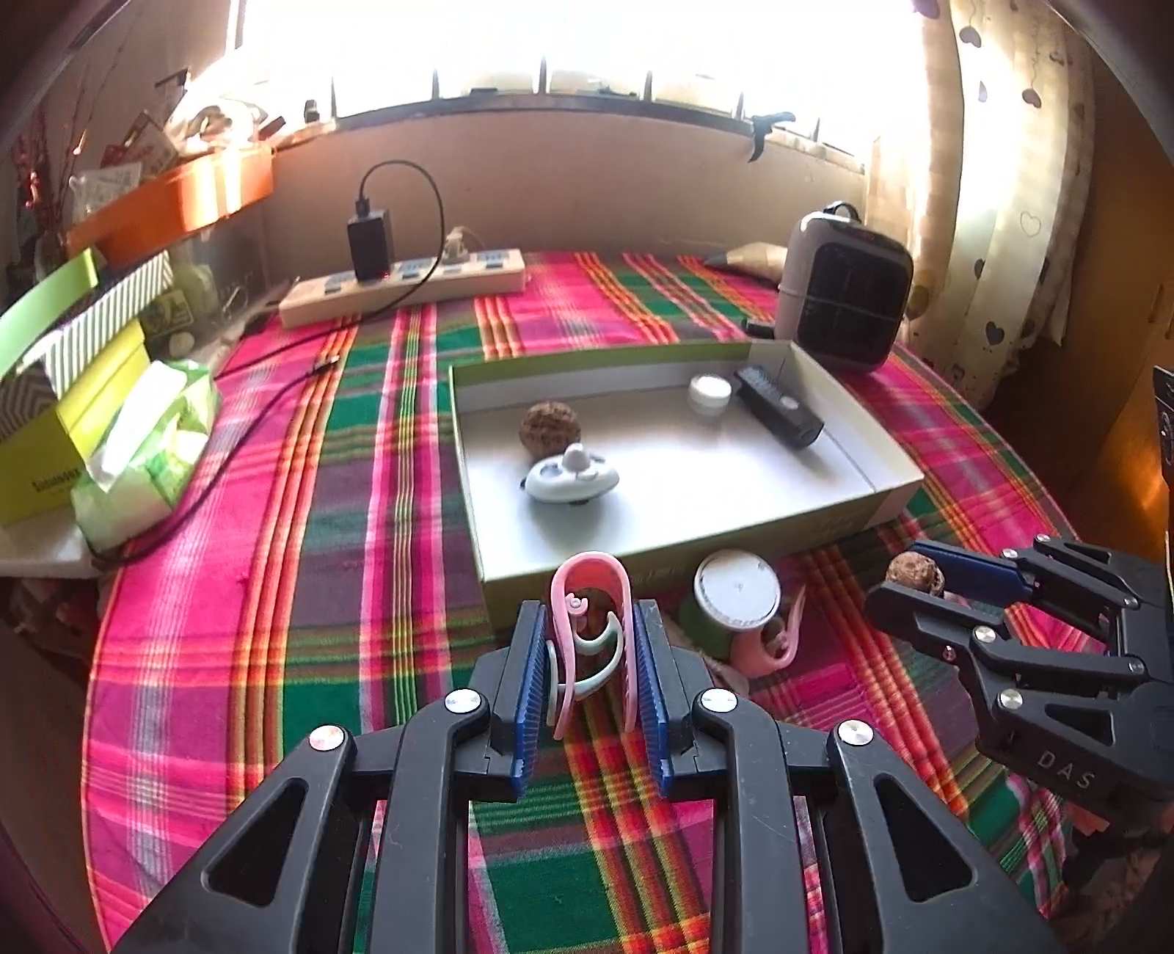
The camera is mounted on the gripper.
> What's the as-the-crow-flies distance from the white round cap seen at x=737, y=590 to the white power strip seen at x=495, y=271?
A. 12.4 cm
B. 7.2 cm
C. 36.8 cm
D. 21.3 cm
C
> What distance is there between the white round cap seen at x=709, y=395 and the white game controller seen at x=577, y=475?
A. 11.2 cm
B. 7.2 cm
A
